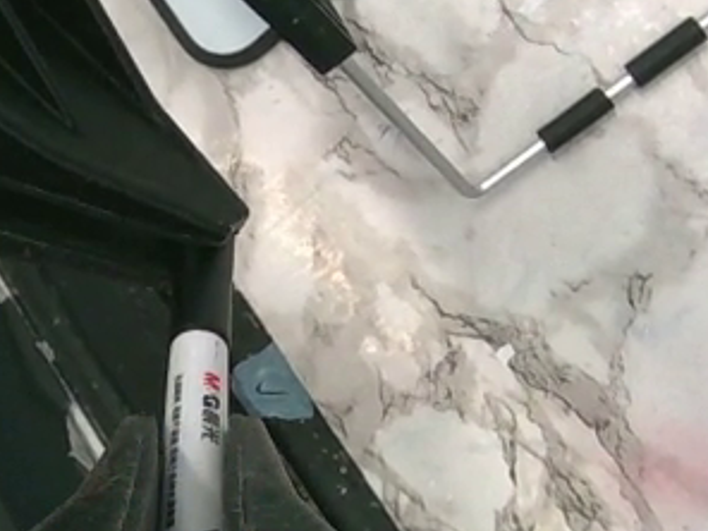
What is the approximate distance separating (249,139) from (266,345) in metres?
0.085

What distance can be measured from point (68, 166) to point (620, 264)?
0.783 feet

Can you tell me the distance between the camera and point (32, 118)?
0.506 ft

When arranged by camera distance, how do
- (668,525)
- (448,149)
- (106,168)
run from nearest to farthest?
(106,168) → (668,525) → (448,149)

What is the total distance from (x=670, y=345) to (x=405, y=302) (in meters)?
0.095

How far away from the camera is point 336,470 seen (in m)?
0.374

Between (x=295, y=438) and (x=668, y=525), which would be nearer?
(x=668, y=525)

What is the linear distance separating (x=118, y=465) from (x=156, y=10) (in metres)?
0.320

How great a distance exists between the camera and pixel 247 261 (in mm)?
387

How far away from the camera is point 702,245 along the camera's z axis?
13.28 inches

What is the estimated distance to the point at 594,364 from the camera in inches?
13.65

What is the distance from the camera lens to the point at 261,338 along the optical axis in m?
0.386

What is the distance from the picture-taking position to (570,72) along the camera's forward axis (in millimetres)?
352

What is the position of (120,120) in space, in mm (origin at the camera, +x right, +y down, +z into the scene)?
(-43, -27, 172)

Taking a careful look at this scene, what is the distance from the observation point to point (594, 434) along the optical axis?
1.133 ft

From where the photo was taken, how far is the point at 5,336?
41.9 cm

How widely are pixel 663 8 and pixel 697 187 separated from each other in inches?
2.50

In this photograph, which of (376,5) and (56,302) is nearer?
(376,5)

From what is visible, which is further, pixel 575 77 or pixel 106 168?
pixel 575 77

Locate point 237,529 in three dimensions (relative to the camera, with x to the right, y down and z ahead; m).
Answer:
(-0.013, 0.029, 0.100)

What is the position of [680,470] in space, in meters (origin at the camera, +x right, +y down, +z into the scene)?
(0.112, 0.071, 0.337)

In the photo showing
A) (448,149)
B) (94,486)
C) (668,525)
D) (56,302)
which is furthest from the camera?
(56,302)

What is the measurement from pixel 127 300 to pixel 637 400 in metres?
0.208
